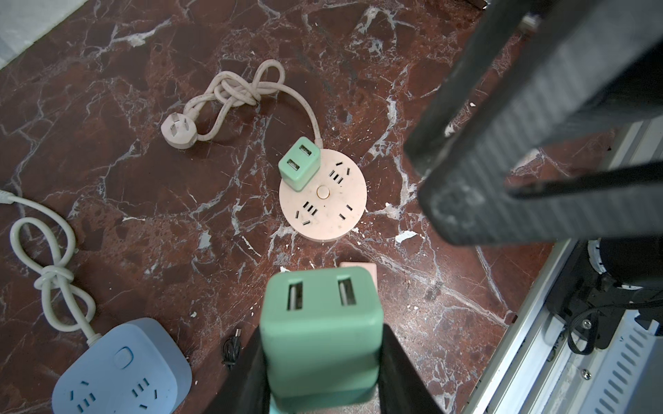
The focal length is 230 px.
Input: What's the 3D distance the mint-green two-port plastic plug seen at (319, 308) to the round pink socket disc seen at (333, 215)? Give it in inches.
Output: 7.3
Input: What depth does the camera see the spot at (275, 378) at? Give it in inches.
Output: 3.0
Input: From where the camera is, is the round pink socket disc seen at (333, 215) the more distant one compared to the mint-green two-port plastic plug seen at (319, 308)? Write 1 for yes and 0 for no.
Output: 1
Input: Based on this photo, what's the distance between the spot at (484, 164) and the spot at (271, 13)? Give it in inches.
Output: 16.4
Input: Report the depth value at the spot at (389, 127). Give it in inches.
Output: 12.4
Input: Range to the spot at (484, 164)? Give it in inches.
Output: 1.7
Input: Work out how far the spot at (275, 378) is from the spot at (180, 128). Give it in inches.
Output: 11.5
